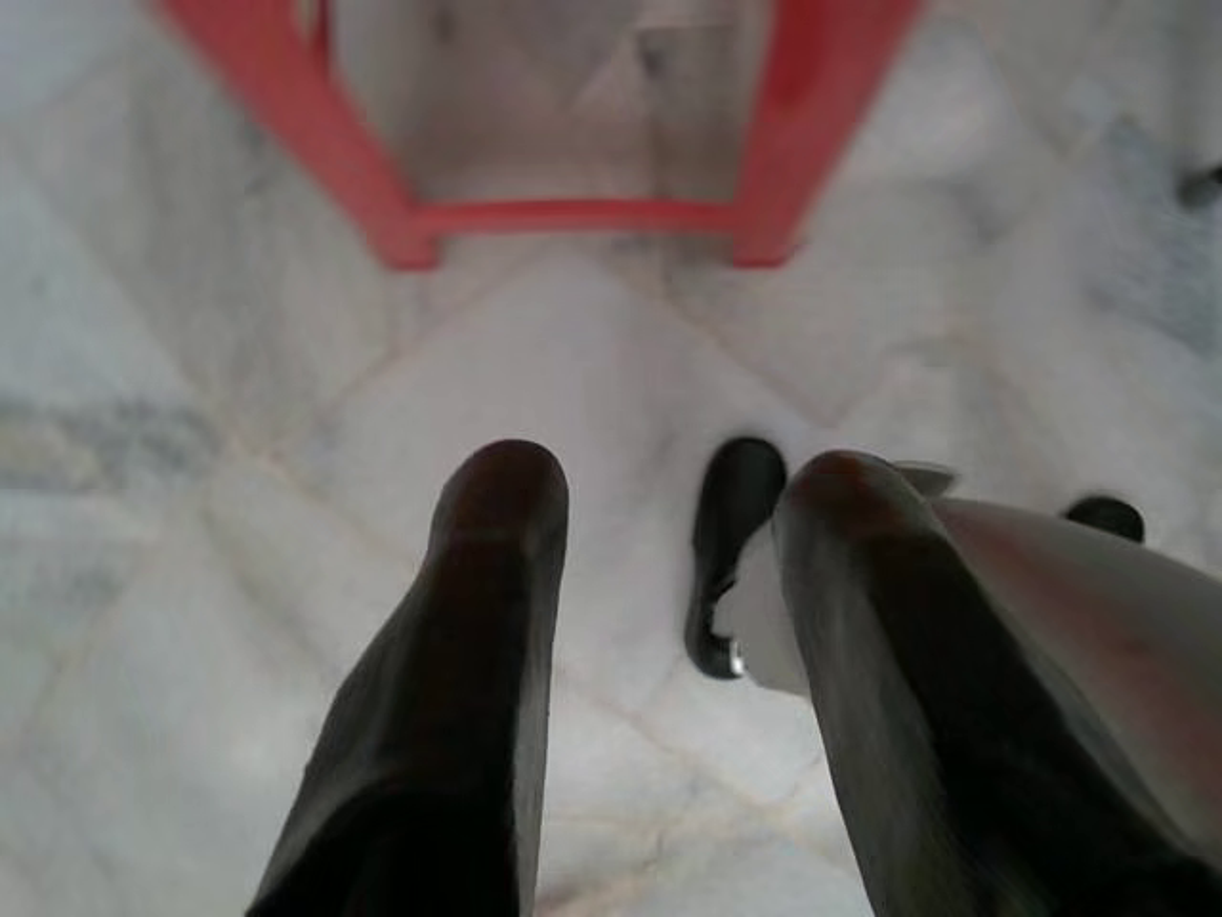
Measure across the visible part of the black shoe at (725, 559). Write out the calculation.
Actual size ≈ 19.9 cm
Edges: (700, 672), (754, 439)
Size in pixels = √((754 - 700)² + (672 - 439)²) = 239 px
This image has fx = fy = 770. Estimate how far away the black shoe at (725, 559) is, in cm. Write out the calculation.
Distance from the camera = focal length × actual size / size in pixels = 770 × 19.9 / 239 = 64.1 cm
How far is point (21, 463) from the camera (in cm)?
65.2
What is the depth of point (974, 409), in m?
0.644
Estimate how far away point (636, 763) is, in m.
0.672
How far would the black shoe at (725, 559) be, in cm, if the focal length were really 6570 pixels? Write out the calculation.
Distance from the camera = focal length × actual size / size in pixels = 6570 × 19.9 / 239 = 547.0 cm
